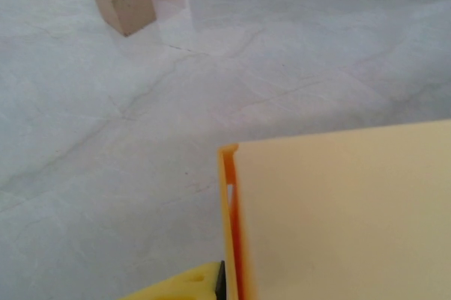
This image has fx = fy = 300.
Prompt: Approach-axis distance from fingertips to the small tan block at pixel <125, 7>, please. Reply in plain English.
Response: The small tan block at pixel <125, 7> lies ahead of the gripper tips, along the gripper axis, by 16.3 cm.

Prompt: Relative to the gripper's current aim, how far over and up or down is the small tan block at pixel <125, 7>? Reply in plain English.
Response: Lining up the fingers on the small tan block at pixel <125, 7> means moving them 7.7 cm to the left and 8.4 cm up.

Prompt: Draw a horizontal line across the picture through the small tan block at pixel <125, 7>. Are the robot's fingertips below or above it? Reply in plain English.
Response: In the picture, the robot's fingertips are below the small tan block at pixel <125, 7>.

